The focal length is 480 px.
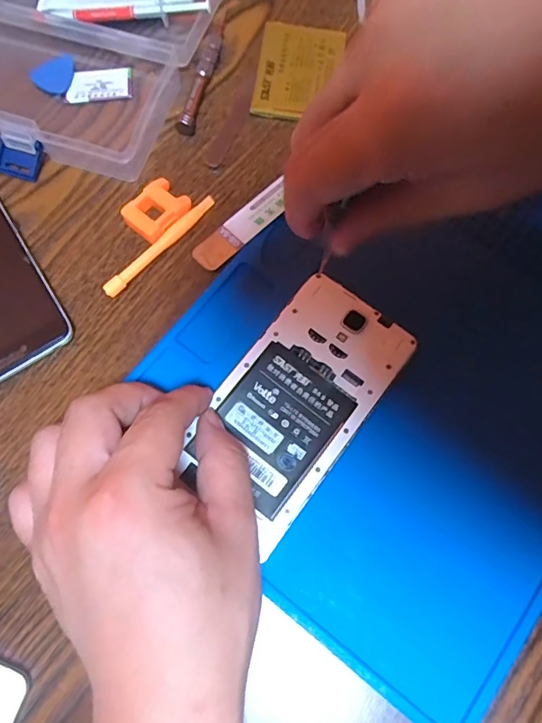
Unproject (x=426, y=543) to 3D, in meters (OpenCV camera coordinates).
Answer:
(0.077, 0.091, 0.239)

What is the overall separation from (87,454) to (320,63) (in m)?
0.285

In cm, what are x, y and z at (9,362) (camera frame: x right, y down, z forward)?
(-13.7, 0.1, 25.1)

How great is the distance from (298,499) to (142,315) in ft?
0.430

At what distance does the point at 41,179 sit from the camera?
0.964 ft

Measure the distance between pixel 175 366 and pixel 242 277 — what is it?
0.206 feet

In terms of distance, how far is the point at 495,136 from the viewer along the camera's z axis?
5.72 inches

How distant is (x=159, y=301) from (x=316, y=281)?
8.9 cm

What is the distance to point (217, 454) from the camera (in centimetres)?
21.3

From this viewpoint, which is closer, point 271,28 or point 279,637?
point 279,637

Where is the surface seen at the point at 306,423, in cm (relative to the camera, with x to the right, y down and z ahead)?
(1.8, 3.2, 24.6)

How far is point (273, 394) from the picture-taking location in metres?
0.249

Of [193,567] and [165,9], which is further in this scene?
[165,9]

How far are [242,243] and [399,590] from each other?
20.1 centimetres

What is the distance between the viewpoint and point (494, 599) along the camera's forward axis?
0.757 ft

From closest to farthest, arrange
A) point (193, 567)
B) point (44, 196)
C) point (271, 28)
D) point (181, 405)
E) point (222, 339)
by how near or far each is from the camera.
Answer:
point (193, 567)
point (181, 405)
point (222, 339)
point (44, 196)
point (271, 28)

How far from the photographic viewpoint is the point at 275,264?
271 mm

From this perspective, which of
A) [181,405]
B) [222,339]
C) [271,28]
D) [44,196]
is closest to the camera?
[181,405]

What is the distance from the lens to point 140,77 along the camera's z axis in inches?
12.38

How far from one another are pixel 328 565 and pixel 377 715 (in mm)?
65

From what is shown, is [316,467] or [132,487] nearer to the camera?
[132,487]

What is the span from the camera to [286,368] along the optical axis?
252 mm

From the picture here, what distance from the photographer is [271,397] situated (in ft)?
0.816
